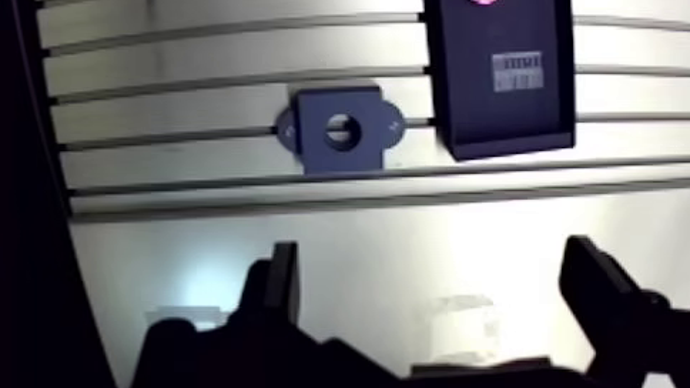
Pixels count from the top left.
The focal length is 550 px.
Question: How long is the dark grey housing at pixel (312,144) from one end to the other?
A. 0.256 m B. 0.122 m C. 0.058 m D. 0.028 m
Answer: B. 0.122 m

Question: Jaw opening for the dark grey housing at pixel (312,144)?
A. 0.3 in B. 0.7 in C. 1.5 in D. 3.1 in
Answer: D. 3.1 in

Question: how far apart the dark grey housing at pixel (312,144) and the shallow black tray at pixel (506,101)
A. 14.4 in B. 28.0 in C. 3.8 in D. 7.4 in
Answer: D. 7.4 in

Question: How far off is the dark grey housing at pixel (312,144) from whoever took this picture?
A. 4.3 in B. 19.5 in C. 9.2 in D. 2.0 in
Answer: B. 19.5 in

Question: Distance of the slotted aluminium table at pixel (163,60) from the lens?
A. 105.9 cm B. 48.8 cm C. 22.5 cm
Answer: B. 48.8 cm

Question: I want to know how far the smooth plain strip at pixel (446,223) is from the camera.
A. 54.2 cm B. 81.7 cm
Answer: A. 54.2 cm

